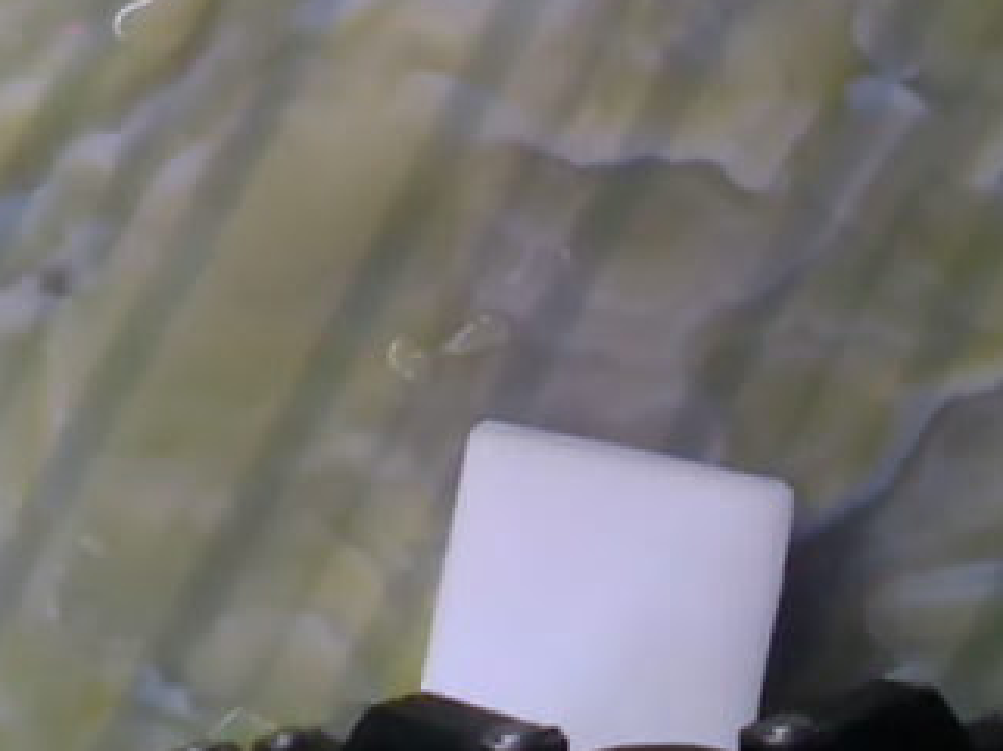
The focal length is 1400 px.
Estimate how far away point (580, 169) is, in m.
0.32
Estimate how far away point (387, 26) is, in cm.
32.0
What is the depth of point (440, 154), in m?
0.32
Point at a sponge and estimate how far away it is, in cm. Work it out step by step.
Pixel: (615, 578)
Endpoints: (444, 567), (771, 631)
Apparent size = √((771 − 444)² + (631 − 567)²) = 333 px
Actual size ≈ 6.8 cm
Depth = focal length × actual size ÷ apparent size = 1400 × 6.8 ÷ 333 = 28.6 cm
